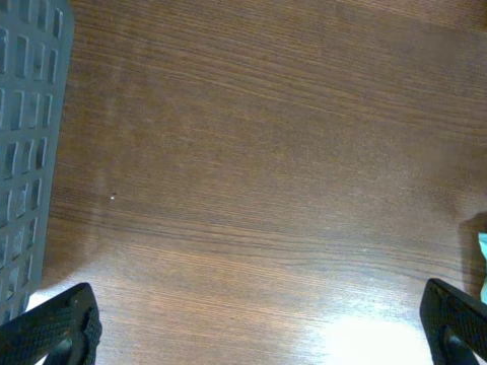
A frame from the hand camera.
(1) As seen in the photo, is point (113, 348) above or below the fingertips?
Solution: below
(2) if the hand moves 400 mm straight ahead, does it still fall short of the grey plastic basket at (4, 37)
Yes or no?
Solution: no
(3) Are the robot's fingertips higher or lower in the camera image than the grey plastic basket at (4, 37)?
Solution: lower
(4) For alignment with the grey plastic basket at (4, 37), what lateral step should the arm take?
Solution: left by 170 mm
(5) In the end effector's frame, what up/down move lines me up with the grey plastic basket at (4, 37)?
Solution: up by 64 mm
